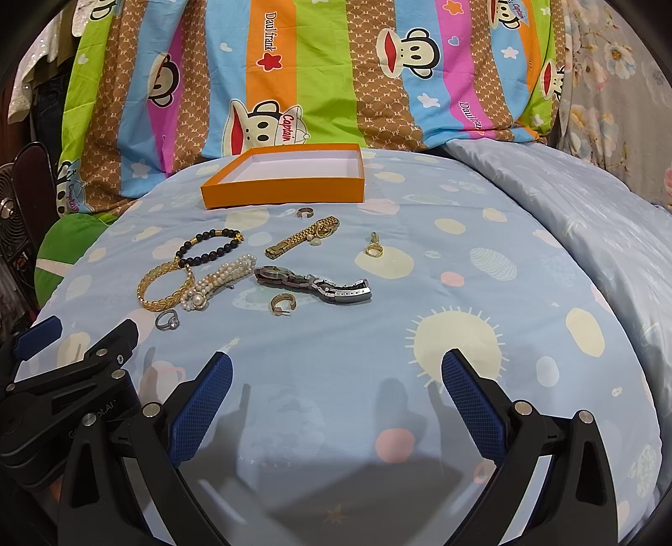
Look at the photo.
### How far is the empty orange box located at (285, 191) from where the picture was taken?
About 29.2 cm.

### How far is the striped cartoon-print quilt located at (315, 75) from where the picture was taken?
About 51.6 cm.

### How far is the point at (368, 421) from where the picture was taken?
About 12.1 cm.

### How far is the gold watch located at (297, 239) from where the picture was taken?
About 23.7 cm.

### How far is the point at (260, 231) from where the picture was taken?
About 25.6 cm.

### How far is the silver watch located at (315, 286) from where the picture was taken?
About 18.3 cm.

